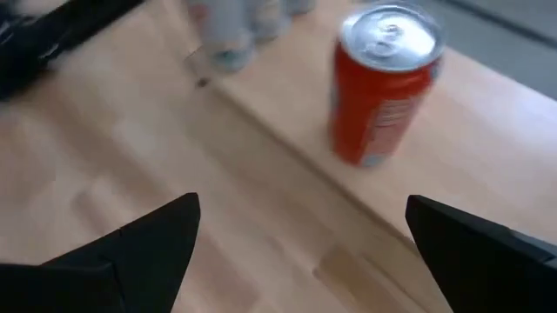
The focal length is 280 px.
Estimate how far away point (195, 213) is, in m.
0.099
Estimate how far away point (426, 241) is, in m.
0.094
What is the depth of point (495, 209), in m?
0.228
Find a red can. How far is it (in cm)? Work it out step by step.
Position in the image: (382, 87)
Edge pixels: (334, 74), (427, 93)
Span in pixels = √((427 − 334)² + (93 − 74)²) = 95 px
Real span ≈ 5.5 cm
Depth = focal length × real span / span in pixels = 280 × 5.5 / 95 = 16.2 cm
